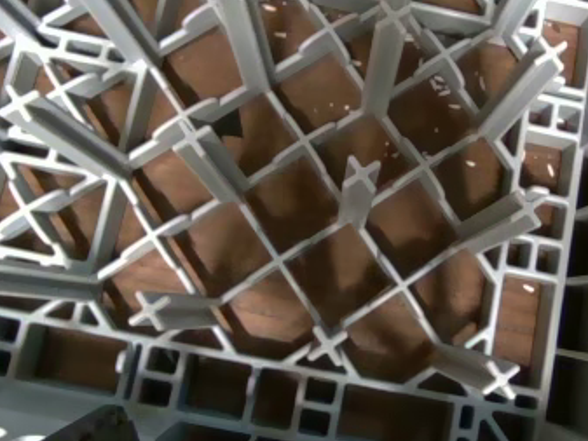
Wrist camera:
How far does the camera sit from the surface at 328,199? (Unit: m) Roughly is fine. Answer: 0.26
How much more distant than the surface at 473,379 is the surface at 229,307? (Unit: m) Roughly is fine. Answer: 0.08
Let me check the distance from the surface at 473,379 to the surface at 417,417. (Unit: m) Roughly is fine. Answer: 0.08
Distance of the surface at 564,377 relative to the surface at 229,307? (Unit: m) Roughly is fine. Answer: 0.15
